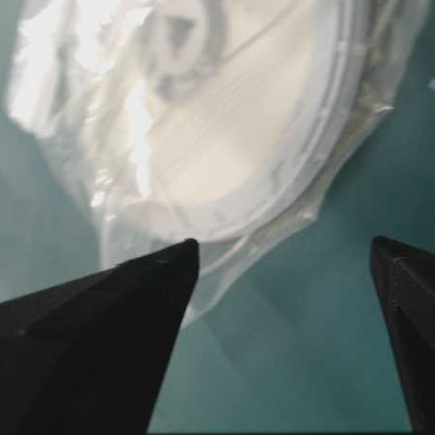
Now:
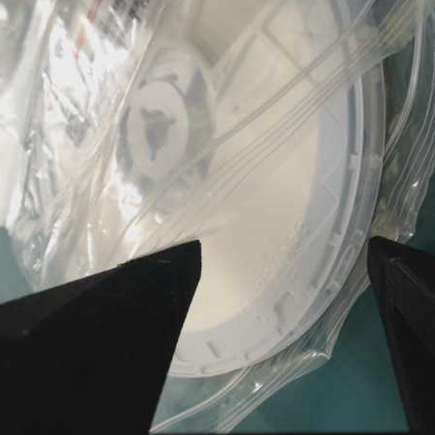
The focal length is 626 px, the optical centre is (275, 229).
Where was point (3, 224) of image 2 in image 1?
[33, 130]
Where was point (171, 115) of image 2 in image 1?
[192, 20]
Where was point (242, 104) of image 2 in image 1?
[253, 6]
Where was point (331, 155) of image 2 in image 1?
[324, 45]
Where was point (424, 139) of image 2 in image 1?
[399, 27]
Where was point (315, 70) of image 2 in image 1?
out of view
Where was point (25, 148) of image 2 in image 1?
[59, 57]
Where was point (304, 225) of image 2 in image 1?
[300, 106]
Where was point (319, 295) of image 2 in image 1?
[308, 164]
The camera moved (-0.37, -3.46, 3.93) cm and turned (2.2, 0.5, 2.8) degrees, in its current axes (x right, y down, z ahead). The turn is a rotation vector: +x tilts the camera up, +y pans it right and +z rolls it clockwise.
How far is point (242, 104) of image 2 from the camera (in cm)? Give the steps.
In image 1: (253, 6)
Lens distortion: small
Corrected for the turn = (253, 6) rotated by (-2.2, -0.5, -2.8) degrees = (238, 34)
Disparity in y = 34 − 104 = -70 px
Pixels from centre = 34 − 229 = -195 px
Depth = (focal length × move down − pixels from centre × move ahead) ÷ disparity = (626 × (-3.46) − (-195) × 3.93) ÷ (-70) = (-2165.96 − (-766.35)) ÷ (-70) = -1399.61 ÷ (-70) = 20.0 cm
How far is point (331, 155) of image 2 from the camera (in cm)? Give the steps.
In image 1: (324, 45)
Lens distortion: small
Corrected for the turn = (324, 45) rotated by (-2.2, -0.5, -2.8) degrees = (310, 69)
Disparity in y = 69 − 155 = -86 px
Pixels from centre = 69 − 229 = -160 px
Depth = (focal length × move down − pixels from centre × move ahead) ÷ disparity = (626 × (-3.46) − (-160) × 3.93) ÷ (-86) = (-2165.96 − (-628.8)) ÷ (-86) = -1537.16 ÷ (-86) = 17.9 cm
